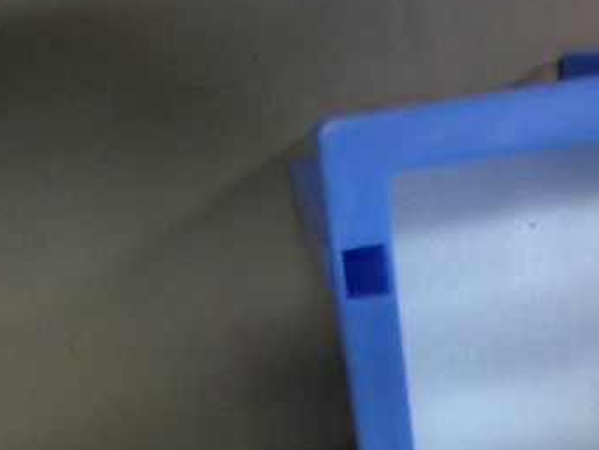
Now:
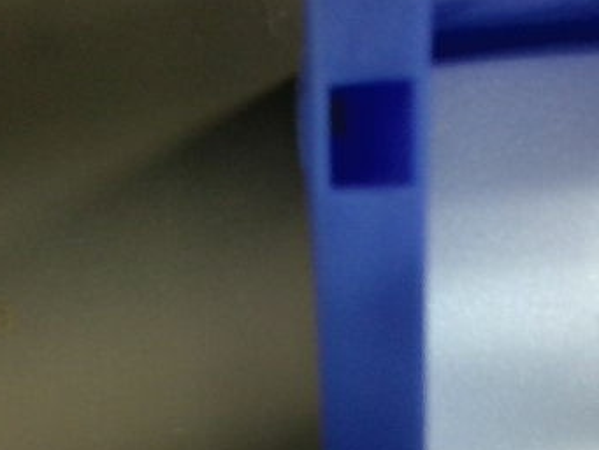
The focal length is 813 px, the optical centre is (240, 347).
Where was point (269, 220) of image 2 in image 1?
[278, 254]
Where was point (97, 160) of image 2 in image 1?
[146, 222]
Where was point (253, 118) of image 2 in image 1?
[260, 182]
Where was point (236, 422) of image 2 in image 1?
[265, 405]
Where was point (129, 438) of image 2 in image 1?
[185, 425]
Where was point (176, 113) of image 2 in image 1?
[203, 183]
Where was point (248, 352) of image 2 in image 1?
[270, 352]
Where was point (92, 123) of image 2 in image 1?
[140, 196]
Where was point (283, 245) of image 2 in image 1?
[290, 271]
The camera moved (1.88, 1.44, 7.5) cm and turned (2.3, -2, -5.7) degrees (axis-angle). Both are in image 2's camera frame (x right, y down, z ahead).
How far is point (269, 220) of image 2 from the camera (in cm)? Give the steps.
In image 1: (278, 254)
Lens distortion: small
Without the rotation = (278, 254) rotated by (-2.3, 2, 5.7) degrees = (314, 292)
Parallax in y = 292 - 220 = 72 px
Pixels from centre = 292 - 347 = -55 px
Depth = (focal length × move down - pixels from centre × move ahead) / parallax = (813 × 1.44 - (-55) × 7.5) / 72 = (1170.72 - (-412.5)) / 72 = 1583.22 / 72 = 22.0 cm
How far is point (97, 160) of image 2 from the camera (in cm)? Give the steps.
In image 1: (146, 222)
Lens distortion: small
Without the rotation = (146, 222) rotated by (-2.3, 2, 5.7) degrees = (186, 248)
Parallax in x = 186 - 97 = 89 px
Pixels from centre = 186 - 240 = -54 px
Depth = (focal length × move right - pixels from centre × move ahead) / parallax = (813 × 1.88 - (-54) × 7.5) / 89 = (1528.44 - (-405)) / 89 = 1933.44 / 89 = 21.7 cm
